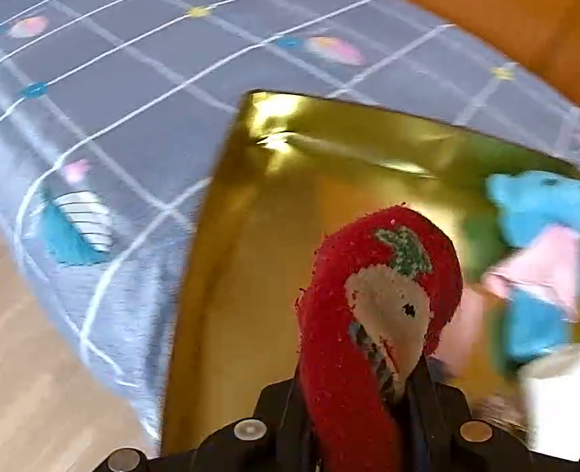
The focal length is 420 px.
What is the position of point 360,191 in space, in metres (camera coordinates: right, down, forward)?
(0.049, -0.031, 0.286)

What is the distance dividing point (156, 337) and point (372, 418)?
16.5cm

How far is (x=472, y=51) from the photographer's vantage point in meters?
0.447

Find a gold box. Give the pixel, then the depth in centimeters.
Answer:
[255,202], 27.3 centimeters

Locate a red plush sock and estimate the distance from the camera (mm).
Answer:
(374, 378), 91 mm

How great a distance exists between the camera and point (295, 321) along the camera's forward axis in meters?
0.229

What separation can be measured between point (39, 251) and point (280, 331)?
17.3 centimetres

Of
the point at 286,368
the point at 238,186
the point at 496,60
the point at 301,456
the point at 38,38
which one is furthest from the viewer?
the point at 496,60

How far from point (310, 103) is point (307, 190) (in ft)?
0.196

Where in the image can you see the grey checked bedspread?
(127, 53)

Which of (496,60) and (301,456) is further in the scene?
(496,60)

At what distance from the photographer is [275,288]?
0.786ft

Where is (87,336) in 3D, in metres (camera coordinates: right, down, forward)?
(-0.128, 0.060, 0.233)

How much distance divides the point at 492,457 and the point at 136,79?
0.369 m

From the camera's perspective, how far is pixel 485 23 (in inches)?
18.90

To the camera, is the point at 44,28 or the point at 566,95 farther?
the point at 566,95

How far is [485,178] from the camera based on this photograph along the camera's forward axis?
29.1 cm

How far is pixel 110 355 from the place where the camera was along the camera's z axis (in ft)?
0.743

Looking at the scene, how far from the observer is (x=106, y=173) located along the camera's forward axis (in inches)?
10.63

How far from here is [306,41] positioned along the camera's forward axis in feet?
1.316
